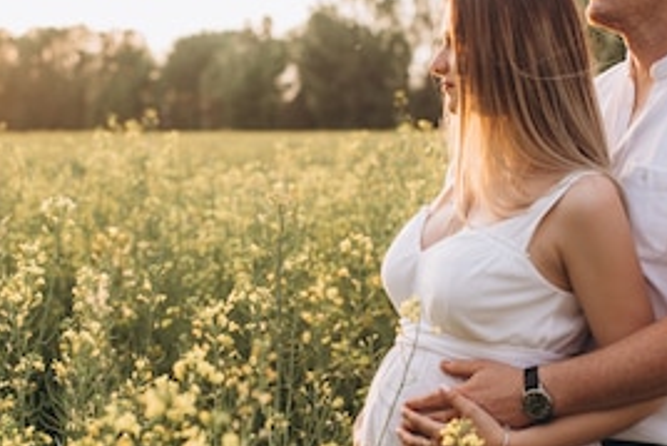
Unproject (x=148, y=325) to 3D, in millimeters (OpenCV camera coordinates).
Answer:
(-931, 513, 5701)

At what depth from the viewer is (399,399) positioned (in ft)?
9.28

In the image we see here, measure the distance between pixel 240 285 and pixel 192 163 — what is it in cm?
951

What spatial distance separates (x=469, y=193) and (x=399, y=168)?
5.38 m

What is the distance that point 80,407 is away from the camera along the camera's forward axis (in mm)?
2995

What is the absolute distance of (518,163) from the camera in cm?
269

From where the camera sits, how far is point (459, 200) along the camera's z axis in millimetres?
2863

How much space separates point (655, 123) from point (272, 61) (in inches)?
2319

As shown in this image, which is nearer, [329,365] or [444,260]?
[444,260]

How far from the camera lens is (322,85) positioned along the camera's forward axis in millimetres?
55300

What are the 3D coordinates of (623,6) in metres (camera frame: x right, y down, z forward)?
(0.68, -0.51, 2.81)

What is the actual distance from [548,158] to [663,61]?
0.42m

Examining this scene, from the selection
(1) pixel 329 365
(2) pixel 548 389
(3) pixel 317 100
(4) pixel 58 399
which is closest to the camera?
(2) pixel 548 389

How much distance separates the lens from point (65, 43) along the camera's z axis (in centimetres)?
7399

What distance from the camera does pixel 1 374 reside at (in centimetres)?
437

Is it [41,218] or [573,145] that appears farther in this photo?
[41,218]

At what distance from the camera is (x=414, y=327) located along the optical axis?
2863mm

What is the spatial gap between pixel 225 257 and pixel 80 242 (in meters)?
0.83

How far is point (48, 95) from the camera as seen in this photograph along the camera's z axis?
71801 millimetres

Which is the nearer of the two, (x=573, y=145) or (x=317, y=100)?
(x=573, y=145)

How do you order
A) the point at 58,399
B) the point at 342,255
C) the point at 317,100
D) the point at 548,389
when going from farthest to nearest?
1. the point at 317,100
2. the point at 342,255
3. the point at 58,399
4. the point at 548,389

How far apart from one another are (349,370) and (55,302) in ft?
5.48

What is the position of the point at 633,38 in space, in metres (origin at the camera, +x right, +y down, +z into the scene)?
(0.72, -0.45, 2.89)
